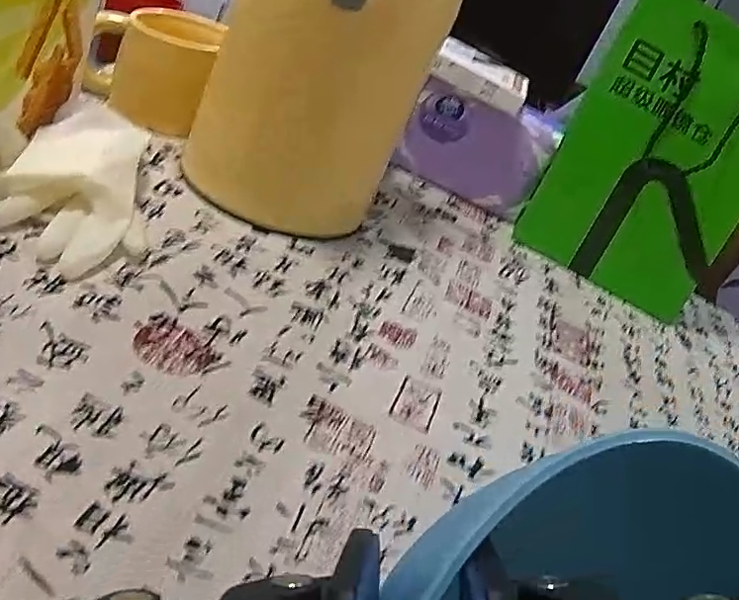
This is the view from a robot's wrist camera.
Based on this photo, what's the distance between the mug at pixel (x=163, y=74) and the blue plate at pixel (x=624, y=530)?
A: 72.1in
B: 18.7in
C: 36.7in
B
How much distance separates the camera from the spot at (x=104, y=584)?
A: 4.7in
B: 2.4in
C: 9.4in
D: 1.2in
C
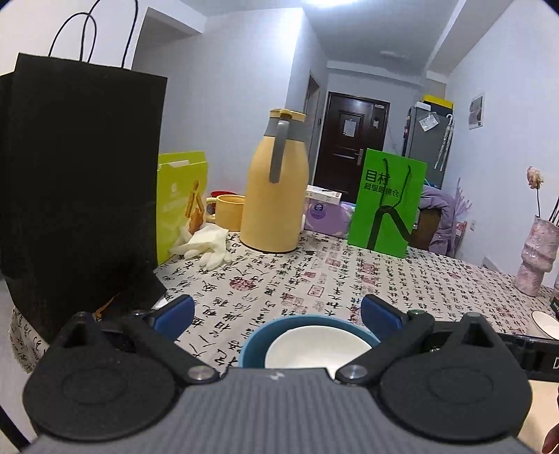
Based on this photo, what's the distance between the yellow-green box at pixel (x=178, y=210) and the blue bowl at pixel (x=257, y=344)?
A: 9.7in
B: 13.6in
C: 19.1in
B
How much distance separates the camera from the yellow mug at pixel (x=227, y=211)?
A: 26.4in
B: 13.8in
A
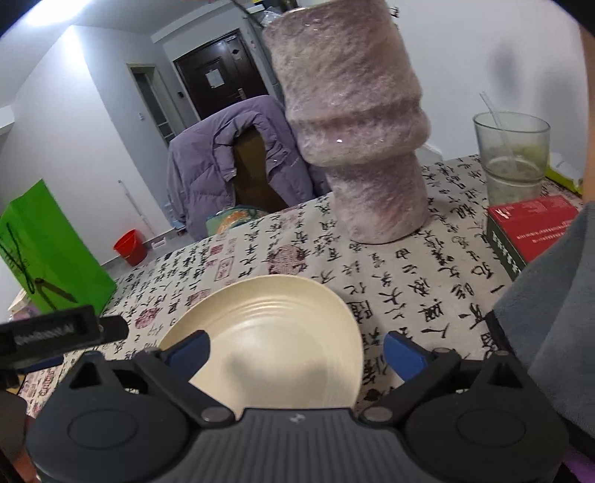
Based on this photo, what's the distance between the spot at (x=113, y=172) and the flower vase at pixel (x=356, y=123)?
A: 211.6in
B: 114.1in
B
How much distance separates the camera from the spot at (x=113, y=172)?
A: 179.6in
B: 86.8in
B
